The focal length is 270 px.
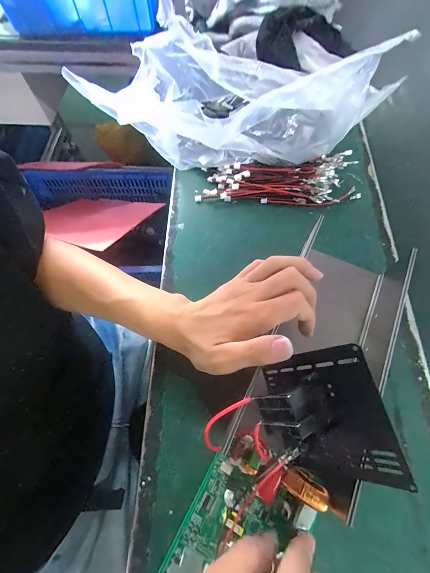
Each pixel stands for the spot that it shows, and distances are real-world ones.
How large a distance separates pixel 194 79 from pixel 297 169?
0.569 feet

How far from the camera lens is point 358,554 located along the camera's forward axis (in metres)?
0.23

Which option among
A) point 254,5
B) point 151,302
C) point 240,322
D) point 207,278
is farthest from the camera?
point 254,5

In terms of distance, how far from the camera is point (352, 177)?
1.216 feet

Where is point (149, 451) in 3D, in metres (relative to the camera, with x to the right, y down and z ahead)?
(-0.062, 0.156, 0.258)

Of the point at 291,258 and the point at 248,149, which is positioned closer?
the point at 291,258

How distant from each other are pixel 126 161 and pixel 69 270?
3.508 feet

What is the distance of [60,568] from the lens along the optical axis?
35.2cm

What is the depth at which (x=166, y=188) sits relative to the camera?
3.379 ft

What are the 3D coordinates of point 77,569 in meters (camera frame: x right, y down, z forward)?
(-0.181, 0.372, 0.357)

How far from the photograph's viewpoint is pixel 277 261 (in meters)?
0.25

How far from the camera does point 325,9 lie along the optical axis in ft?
1.46

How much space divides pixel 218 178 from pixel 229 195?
0.03 meters

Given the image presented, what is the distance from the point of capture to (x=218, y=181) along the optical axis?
37.2 cm

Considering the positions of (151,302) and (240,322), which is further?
(151,302)

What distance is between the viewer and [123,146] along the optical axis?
3.788 feet

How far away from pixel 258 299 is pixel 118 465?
1.190ft

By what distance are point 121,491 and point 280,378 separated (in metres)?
0.33

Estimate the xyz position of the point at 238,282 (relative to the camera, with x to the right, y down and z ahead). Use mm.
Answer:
(23, -4, 261)

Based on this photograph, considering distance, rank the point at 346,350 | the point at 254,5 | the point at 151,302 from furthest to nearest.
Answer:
the point at 254,5 → the point at 151,302 → the point at 346,350

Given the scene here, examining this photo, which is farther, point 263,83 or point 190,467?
point 263,83

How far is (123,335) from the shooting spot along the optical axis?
460 mm

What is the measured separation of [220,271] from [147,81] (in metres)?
0.21
